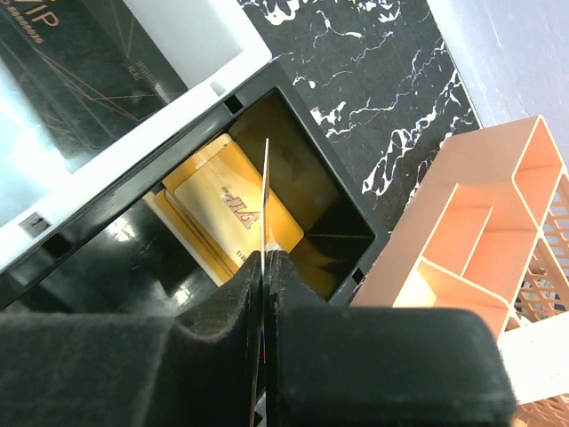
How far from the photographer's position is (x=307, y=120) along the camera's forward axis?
176mm

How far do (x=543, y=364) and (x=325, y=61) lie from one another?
1.006 ft

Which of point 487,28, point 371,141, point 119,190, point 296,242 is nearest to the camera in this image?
point 119,190

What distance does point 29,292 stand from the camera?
173 mm

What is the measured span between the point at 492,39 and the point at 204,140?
36.1cm

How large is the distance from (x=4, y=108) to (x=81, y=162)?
0.039m

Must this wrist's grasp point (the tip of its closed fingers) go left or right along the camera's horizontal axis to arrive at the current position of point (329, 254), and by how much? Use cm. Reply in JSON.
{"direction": "right", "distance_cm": 3.6}

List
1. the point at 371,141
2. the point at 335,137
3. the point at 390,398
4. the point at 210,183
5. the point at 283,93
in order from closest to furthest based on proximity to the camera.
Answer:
the point at 390,398 < the point at 283,93 < the point at 210,183 < the point at 335,137 < the point at 371,141

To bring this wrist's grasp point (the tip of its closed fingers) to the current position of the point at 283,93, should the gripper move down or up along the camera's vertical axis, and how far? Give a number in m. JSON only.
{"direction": "up", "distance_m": 0.076}

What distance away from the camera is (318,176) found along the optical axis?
0.196 metres

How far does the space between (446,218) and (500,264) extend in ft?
0.196

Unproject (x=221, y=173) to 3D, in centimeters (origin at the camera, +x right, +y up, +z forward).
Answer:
(-4.0, 2.7, 22.2)

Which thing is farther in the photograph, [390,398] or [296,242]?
[296,242]

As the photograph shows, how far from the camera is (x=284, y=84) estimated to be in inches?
6.63

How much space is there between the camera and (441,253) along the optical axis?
0.998ft

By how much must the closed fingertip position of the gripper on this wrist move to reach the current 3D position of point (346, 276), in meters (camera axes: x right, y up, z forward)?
(0.042, -0.016, 0.042)

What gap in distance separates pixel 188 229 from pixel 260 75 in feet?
0.336

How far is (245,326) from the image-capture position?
83mm

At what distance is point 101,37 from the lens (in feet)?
0.598

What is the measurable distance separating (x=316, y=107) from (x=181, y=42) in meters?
0.127

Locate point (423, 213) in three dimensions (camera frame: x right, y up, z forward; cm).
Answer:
(12.4, 0.3, 31.3)

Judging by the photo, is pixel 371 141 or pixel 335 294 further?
pixel 371 141

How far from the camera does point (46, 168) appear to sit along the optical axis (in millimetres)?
177

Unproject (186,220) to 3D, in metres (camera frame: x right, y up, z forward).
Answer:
(-0.060, -0.002, 0.213)

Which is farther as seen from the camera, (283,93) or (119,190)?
(283,93)

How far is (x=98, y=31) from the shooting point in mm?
181

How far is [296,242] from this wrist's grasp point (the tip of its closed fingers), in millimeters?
105
